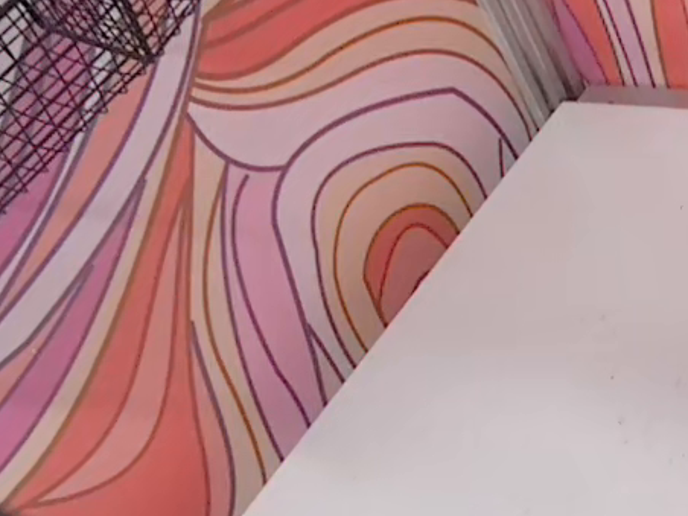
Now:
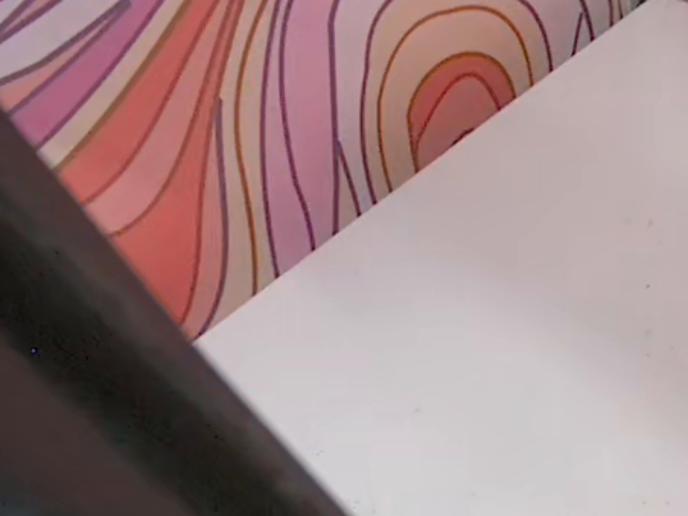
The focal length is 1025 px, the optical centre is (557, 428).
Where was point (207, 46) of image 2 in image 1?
[169, 279]
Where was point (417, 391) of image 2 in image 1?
out of view
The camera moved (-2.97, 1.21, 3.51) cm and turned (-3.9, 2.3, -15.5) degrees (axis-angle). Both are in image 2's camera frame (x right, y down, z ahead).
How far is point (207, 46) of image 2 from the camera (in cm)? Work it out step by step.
Same point in image 1: (169, 279)
Lens distortion: small, but non-square pixels can throw off triangulation
Depth ≈ 61.5 cm
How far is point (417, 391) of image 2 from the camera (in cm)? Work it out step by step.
Same point in image 1: out of view, so can't triangulate
Depth ≈ 56.1 cm
